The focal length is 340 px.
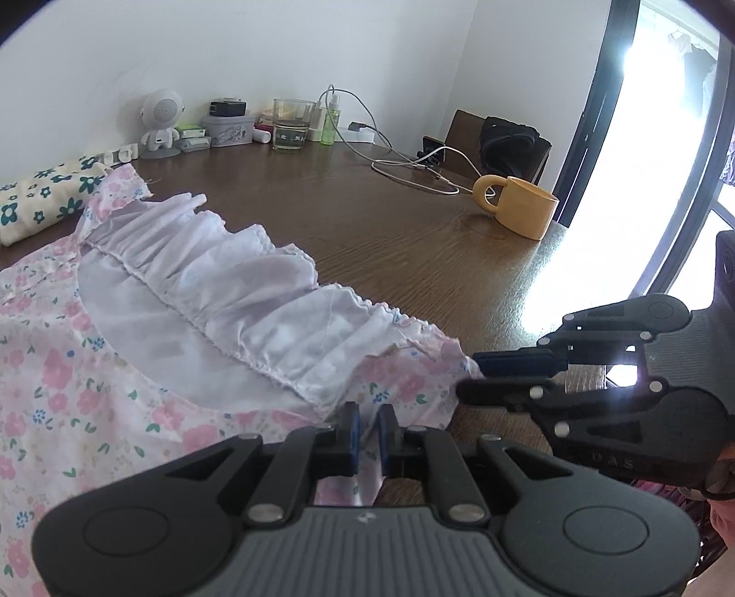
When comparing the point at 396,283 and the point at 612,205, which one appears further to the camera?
the point at 612,205

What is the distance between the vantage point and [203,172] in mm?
434

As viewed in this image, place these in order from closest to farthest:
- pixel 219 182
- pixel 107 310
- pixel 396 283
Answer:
pixel 107 310 < pixel 396 283 < pixel 219 182

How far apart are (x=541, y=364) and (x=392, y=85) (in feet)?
3.851

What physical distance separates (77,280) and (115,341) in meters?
0.087

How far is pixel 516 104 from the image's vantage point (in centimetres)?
114.8

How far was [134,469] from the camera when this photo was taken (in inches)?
4.37

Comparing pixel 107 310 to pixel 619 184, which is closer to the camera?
pixel 107 310

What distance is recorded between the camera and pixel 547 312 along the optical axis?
0.315m

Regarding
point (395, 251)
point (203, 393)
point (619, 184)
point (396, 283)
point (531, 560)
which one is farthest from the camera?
point (619, 184)

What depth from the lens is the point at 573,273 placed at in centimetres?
43.4

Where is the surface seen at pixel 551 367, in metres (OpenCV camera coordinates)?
(0.097, 0.018, 0.161)

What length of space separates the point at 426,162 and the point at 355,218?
0.474 m

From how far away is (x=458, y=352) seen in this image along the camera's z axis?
17.8cm

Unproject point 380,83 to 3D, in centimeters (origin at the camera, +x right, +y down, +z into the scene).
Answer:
(4.1, -81.8, 90.7)

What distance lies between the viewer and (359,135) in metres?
0.795

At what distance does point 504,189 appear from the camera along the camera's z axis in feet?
1.602

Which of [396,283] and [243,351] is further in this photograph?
[396,283]

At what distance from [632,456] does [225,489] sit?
0.139 metres

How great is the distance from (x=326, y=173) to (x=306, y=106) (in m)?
0.224

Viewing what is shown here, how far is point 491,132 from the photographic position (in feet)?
3.345

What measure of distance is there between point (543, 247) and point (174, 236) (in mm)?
501

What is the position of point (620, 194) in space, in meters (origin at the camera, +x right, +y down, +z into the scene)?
(1.119, -0.612, 1.112)
